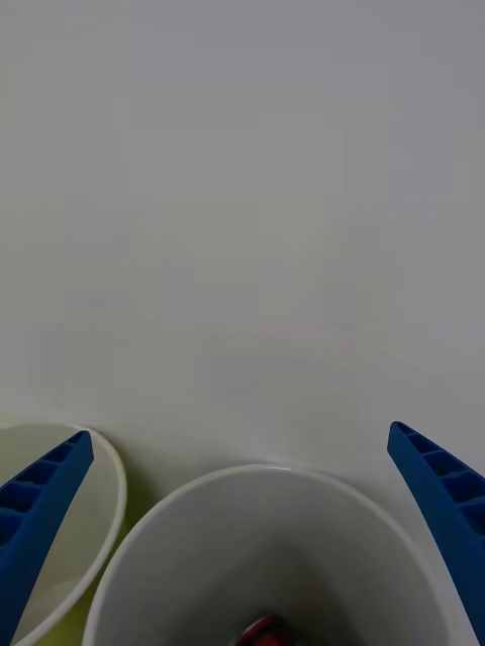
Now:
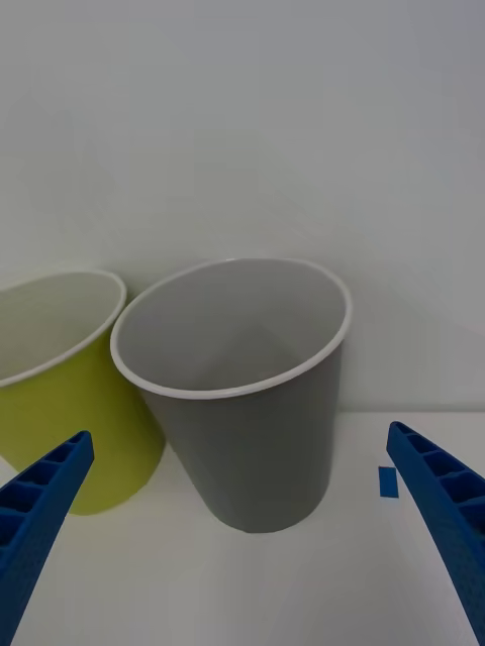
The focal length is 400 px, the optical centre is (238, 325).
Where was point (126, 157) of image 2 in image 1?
[155, 323]
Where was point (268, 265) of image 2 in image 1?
[322, 486]
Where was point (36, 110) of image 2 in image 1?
[47, 242]
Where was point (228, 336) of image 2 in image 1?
[252, 547]
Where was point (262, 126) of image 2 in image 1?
[354, 333]
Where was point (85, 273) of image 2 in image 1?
[80, 429]
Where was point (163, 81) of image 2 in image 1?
[223, 248]
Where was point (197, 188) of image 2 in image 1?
[245, 378]
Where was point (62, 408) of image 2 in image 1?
out of view
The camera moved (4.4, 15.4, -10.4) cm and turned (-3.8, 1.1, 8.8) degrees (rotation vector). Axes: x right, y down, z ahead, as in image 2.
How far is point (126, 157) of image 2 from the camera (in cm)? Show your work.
Match in image 1: (155, 323)
Lens distortion: small
Corrected for the turn = (155, 323) rotated by (3.8, -1.1, -8.8) degrees = (145, 310)
Disparity in y = 310 - 157 = 153 px
Pixels from centre = 310 - 325 = -15 px
Depth = (focal length * move down - pixels from centre * move ahead) / disparity = (400 * 15.4 - (-15) * (-10.4)) / 153 = (6160 - 156) / 153 = 6004 / 153 = 39.2 cm
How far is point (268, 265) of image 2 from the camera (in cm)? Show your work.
Match in image 1: (322, 486)
Lens distortion: small
Corrected for the turn = (322, 486) rotated by (3.8, -1.1, -8.8) degrees = (333, 442)
Disparity in y = 442 - 265 = 177 px
Pixels from centre = 442 - 325 = 117 px
Depth = (focal length * move down - pixels from centre * move ahead) / disparity = (400 * 15.4 - 117 * (-10.4)) / 177 = (6160 - (-1216.8)) / 177 = 7376.8 / 177 = 41.7 cm
